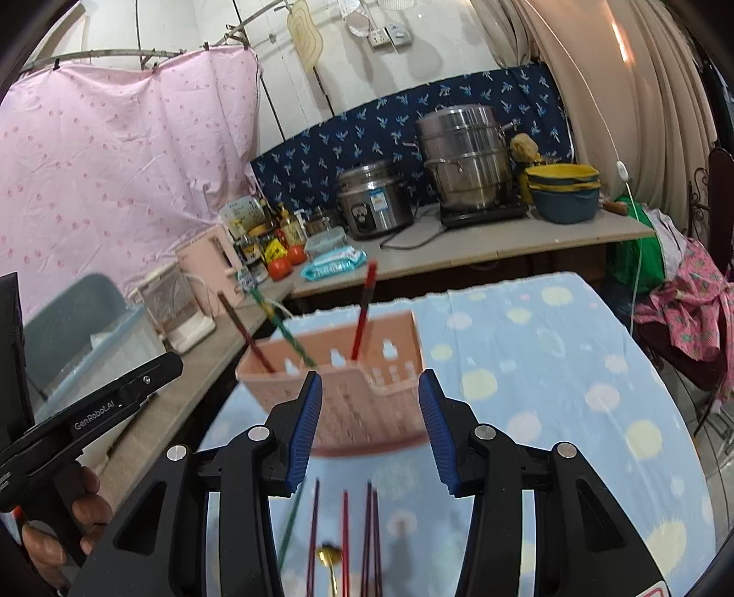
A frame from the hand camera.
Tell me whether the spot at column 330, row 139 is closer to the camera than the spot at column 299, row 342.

No

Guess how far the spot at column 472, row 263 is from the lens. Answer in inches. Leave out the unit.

27

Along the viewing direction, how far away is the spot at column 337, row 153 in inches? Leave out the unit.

44

